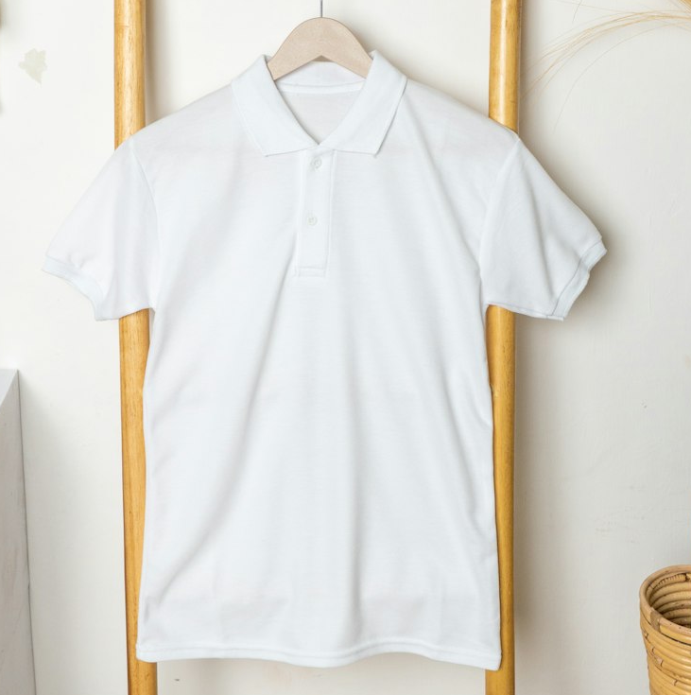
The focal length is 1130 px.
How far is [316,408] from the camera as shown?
1243 millimetres

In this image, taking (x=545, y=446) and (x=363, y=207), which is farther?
(x=545, y=446)

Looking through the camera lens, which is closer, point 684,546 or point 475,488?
point 475,488

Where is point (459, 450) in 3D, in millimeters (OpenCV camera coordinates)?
(128, 115, 1261)

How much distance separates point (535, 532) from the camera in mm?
1494

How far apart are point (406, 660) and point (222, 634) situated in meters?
0.33

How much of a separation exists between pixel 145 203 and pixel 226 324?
0.51 feet

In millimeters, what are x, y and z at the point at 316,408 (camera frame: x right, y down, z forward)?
(-32, 67, 1243)

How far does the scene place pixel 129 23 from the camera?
47.7 inches

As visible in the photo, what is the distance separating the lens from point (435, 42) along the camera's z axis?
1303 mm

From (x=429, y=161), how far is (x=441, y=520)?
1.32ft

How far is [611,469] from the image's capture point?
148cm

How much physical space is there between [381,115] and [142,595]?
1.96 feet

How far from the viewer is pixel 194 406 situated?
125 centimetres

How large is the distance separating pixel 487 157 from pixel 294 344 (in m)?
0.29

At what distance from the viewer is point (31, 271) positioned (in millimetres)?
1353

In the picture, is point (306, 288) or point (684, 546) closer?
point (306, 288)

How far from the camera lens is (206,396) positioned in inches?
49.0

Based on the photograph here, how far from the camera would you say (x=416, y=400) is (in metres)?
1.24

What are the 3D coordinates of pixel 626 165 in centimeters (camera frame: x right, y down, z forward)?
(34, -22, 136)

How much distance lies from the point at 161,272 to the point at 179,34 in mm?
286
